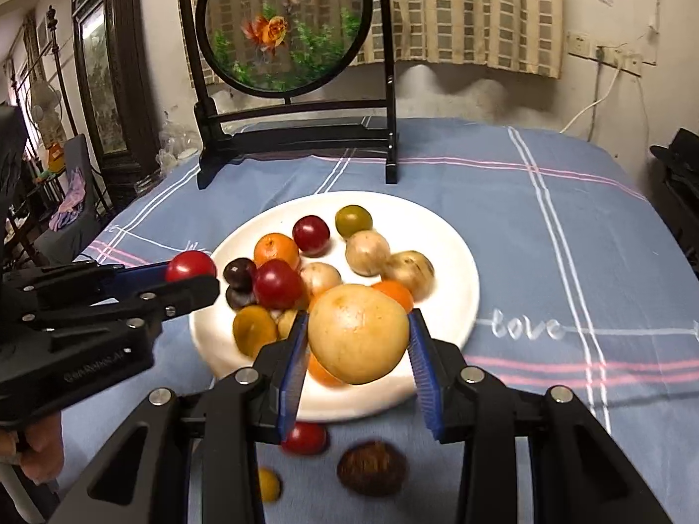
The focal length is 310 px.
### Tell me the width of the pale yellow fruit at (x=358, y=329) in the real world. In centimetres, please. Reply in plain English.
It's about 3.7 centimetres across.

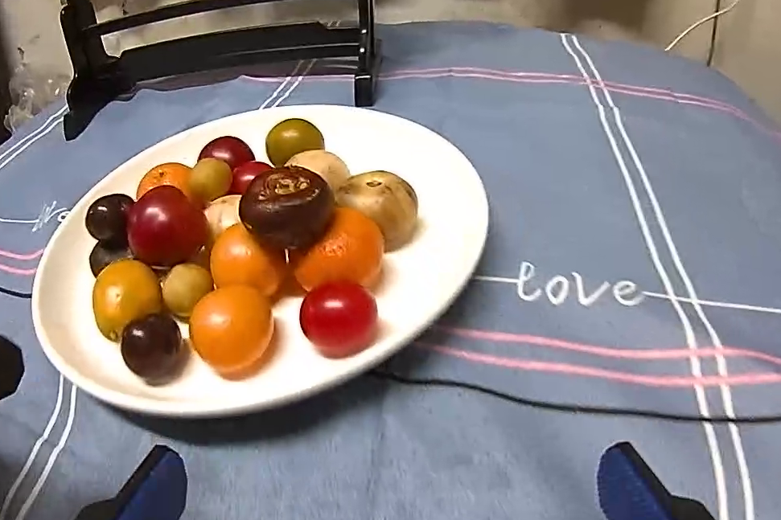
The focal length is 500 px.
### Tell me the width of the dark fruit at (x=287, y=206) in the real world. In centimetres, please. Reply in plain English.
It's about 4.2 centimetres across.

